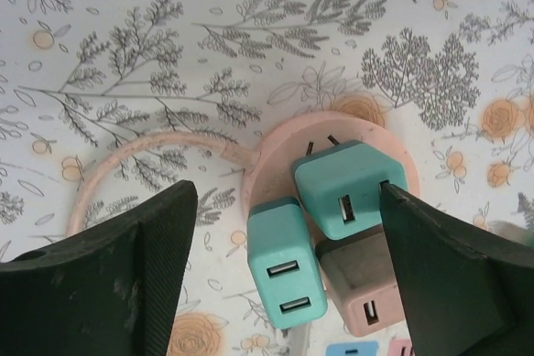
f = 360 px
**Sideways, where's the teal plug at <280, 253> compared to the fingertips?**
left by 0.2cm

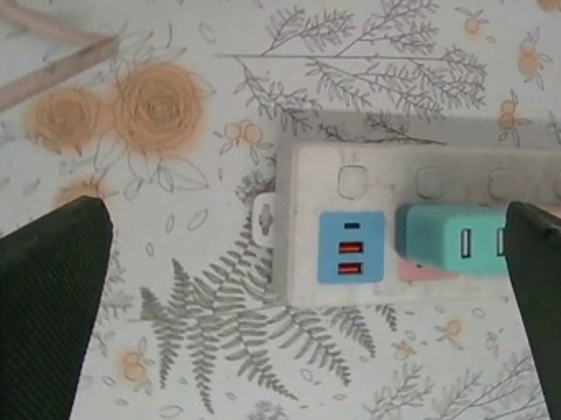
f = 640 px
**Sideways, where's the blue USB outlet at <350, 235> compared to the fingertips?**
right by 2.2cm

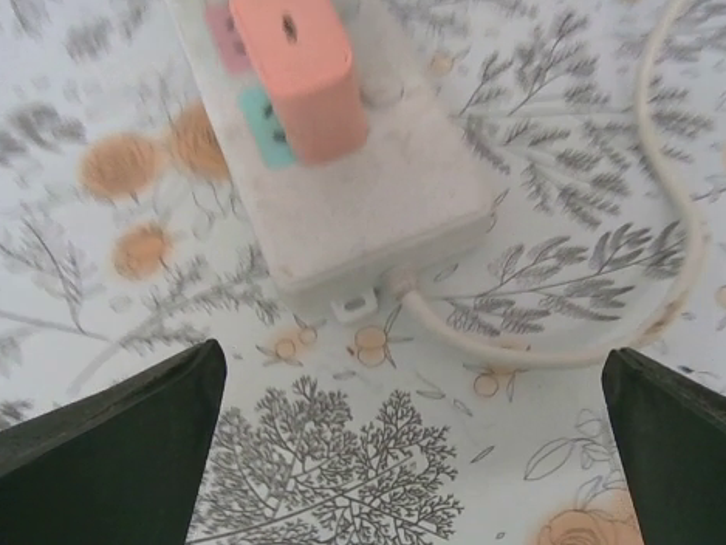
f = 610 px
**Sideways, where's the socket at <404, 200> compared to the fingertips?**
left by 0.4cm

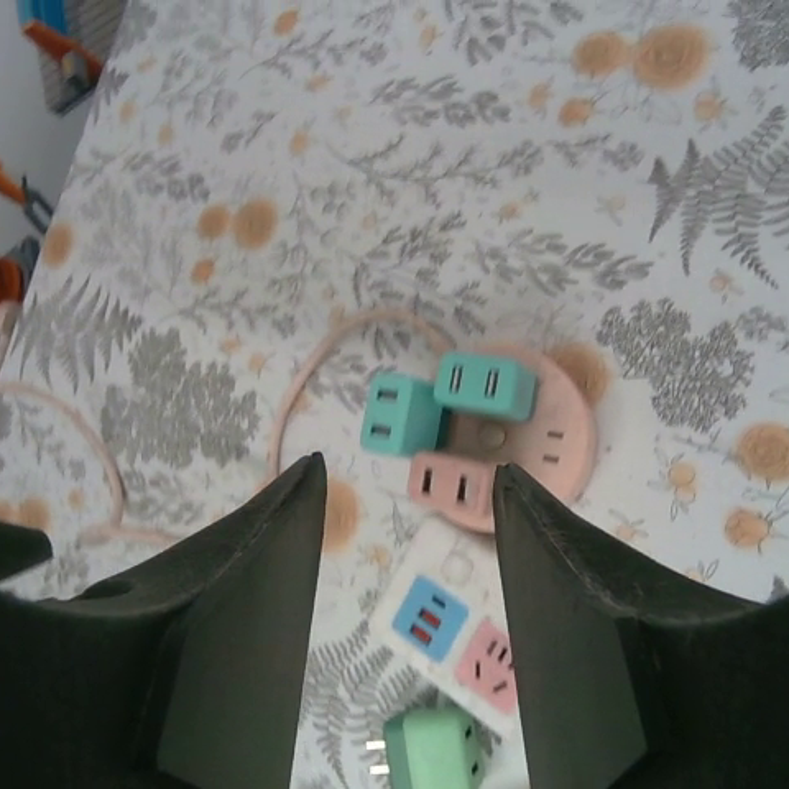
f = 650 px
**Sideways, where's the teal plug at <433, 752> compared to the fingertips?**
right by 1.1cm

